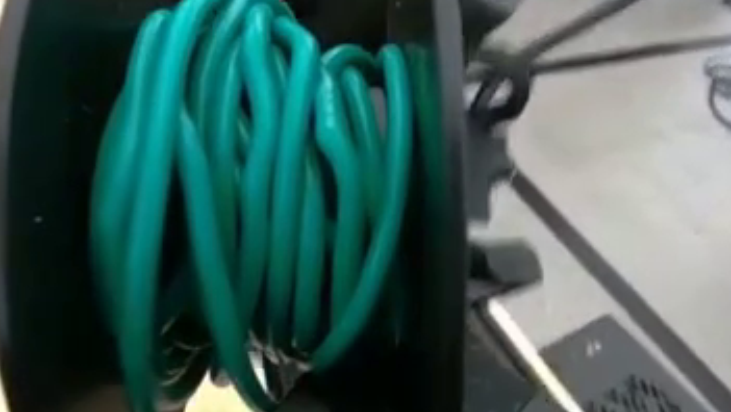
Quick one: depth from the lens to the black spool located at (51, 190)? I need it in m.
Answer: about 0.081 metres
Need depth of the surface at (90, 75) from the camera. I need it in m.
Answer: about 0.091 metres
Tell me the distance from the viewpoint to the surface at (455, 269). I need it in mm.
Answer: about 70 millimetres
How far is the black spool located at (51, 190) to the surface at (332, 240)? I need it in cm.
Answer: about 3.6 centimetres
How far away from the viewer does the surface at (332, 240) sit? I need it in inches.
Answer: about 3.4 inches
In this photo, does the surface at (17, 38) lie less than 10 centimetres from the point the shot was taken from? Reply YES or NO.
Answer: YES
